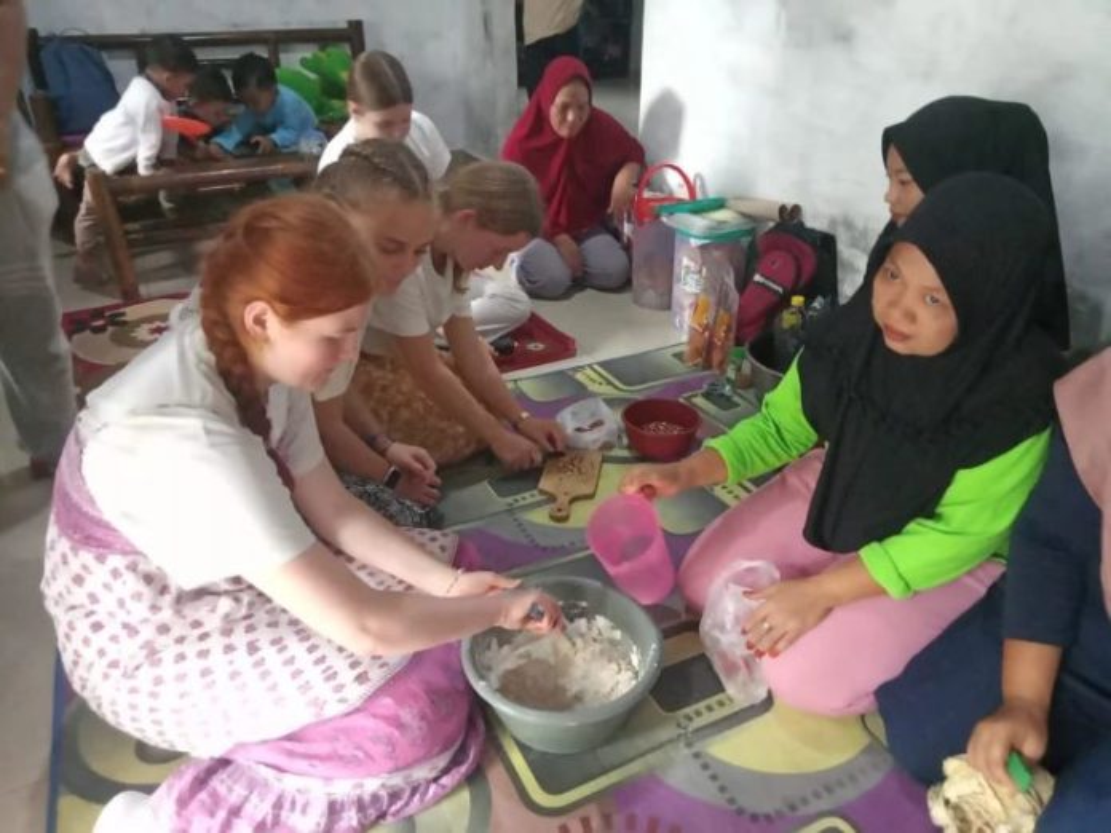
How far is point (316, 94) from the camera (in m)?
3.66
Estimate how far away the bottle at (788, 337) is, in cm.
201.4
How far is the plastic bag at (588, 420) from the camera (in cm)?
184.7
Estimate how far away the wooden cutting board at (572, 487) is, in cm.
169.8
